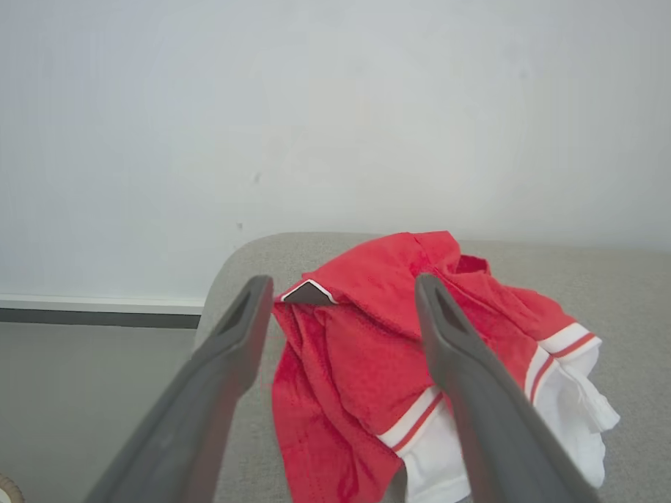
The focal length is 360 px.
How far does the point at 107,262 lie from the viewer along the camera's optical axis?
0.63 metres

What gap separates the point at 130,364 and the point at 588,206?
0.87m

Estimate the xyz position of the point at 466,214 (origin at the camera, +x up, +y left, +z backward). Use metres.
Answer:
(0.066, -0.233, -0.617)

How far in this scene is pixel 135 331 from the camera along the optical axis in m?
0.69

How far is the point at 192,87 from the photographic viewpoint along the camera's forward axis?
0.48m

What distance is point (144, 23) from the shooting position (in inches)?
17.03

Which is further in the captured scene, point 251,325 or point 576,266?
point 576,266

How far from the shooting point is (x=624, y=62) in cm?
47.7

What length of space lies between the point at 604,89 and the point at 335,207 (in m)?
0.45

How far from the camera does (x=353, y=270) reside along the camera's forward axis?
9.37 inches

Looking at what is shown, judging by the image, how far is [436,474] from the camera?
0.635 ft

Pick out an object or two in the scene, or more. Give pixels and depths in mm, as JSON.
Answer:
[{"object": "clothing", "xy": [392, 366], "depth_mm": 201}]

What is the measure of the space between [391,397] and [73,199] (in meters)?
0.59

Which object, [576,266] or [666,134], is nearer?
[576,266]

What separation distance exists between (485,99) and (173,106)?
0.44 m

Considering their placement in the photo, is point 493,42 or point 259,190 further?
point 259,190

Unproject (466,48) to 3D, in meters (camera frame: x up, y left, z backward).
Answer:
(0.277, -0.177, -0.465)

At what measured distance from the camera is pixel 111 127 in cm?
50.3
